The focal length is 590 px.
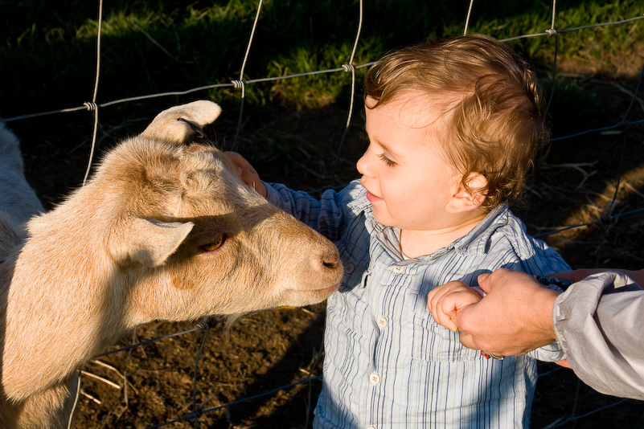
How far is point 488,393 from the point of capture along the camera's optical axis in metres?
2.28

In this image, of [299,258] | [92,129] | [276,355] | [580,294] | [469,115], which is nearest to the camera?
[580,294]

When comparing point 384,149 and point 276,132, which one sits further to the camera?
point 276,132

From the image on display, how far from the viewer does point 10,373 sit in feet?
7.24

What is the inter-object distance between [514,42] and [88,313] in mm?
5120

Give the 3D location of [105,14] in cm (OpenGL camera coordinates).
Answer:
(-194, 180, -532)

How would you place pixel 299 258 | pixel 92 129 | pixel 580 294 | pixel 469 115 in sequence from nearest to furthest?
1. pixel 580 294
2. pixel 469 115
3. pixel 299 258
4. pixel 92 129

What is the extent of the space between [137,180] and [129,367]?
1.99 metres

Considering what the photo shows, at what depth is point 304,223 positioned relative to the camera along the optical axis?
100 inches

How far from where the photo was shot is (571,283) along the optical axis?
1838 mm

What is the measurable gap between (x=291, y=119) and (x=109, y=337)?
10.7ft

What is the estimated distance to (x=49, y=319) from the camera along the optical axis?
2170 mm

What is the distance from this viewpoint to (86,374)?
372 centimetres

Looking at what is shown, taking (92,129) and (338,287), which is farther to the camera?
(92,129)

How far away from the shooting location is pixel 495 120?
205 cm

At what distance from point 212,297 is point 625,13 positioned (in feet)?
20.6

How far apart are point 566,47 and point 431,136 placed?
198 inches

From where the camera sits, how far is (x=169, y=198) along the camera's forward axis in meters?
2.22

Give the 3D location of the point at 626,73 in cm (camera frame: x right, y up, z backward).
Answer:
(320, 148, -624)

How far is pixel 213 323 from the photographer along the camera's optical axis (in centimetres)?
304

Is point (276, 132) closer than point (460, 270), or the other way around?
point (460, 270)

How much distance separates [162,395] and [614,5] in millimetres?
6128

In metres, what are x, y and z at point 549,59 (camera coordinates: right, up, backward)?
(2.30, 1.57, -6.02)
